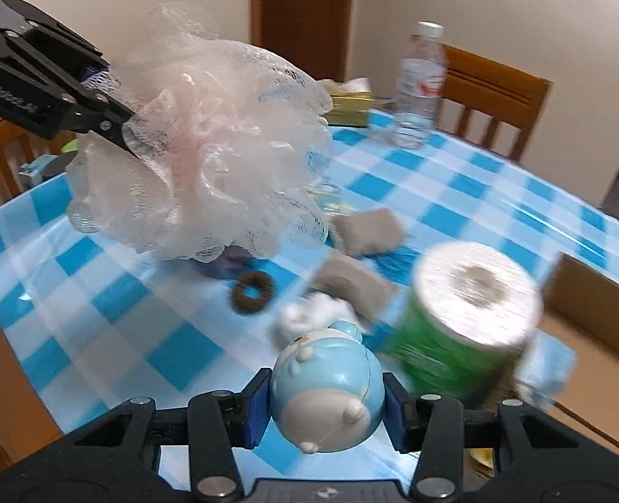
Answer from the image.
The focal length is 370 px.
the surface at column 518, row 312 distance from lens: 23.1 centimetres.
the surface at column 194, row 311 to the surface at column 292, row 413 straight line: 26.4 centimetres.
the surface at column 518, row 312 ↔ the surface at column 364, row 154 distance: 40.9 centimetres.
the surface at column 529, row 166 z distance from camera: 187.9 centimetres.
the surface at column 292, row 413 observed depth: 10.6 centimetres.
